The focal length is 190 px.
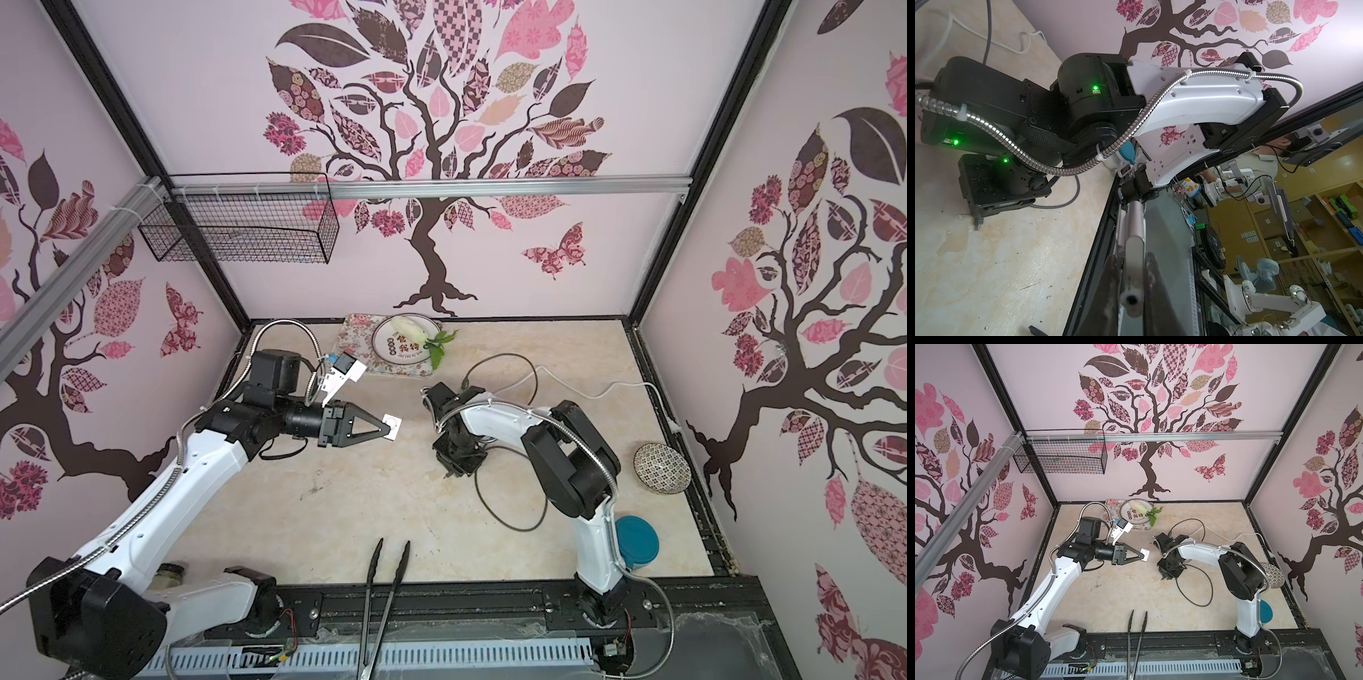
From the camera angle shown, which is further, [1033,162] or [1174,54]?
[1174,54]

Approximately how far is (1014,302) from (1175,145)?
380mm

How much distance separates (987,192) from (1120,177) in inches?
16.91

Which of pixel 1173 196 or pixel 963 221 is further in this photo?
pixel 1173 196

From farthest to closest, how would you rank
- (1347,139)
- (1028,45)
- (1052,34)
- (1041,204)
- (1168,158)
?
(1052,34) → (1347,139) → (1028,45) → (1168,158) → (1041,204)

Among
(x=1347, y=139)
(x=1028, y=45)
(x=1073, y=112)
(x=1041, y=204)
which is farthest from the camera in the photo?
(x=1347, y=139)

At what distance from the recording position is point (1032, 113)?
0.154m

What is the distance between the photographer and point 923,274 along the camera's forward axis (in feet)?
0.697

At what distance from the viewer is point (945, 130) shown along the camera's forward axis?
12.9 cm

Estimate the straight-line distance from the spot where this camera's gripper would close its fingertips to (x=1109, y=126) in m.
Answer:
0.109

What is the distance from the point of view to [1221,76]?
0.747ft

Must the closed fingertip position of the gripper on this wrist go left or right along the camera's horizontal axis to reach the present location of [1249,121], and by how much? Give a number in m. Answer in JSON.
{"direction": "right", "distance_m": 0.161}

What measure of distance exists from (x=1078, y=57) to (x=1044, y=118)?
0.063 metres

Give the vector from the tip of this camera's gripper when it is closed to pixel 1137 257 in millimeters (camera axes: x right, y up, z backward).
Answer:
(6, 14, 21)

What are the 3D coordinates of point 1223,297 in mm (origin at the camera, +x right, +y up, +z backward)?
(398, -575, -949)

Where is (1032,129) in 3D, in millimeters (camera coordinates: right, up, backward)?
(-90, 31, -151)

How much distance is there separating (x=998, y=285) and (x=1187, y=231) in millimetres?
818

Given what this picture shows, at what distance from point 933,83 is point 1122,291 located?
0.652ft

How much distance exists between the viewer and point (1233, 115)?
255 millimetres

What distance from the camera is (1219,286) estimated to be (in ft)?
3.204

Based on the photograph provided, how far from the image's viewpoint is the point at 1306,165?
590mm

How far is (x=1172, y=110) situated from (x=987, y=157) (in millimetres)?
235

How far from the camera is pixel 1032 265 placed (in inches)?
12.40

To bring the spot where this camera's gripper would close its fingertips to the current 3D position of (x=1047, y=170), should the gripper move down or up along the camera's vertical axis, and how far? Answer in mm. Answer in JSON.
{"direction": "up", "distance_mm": 45}

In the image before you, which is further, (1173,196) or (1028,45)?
(1173,196)

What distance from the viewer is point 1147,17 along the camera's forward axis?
0.584 meters

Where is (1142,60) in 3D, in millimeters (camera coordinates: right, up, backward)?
(10, 360, -657)
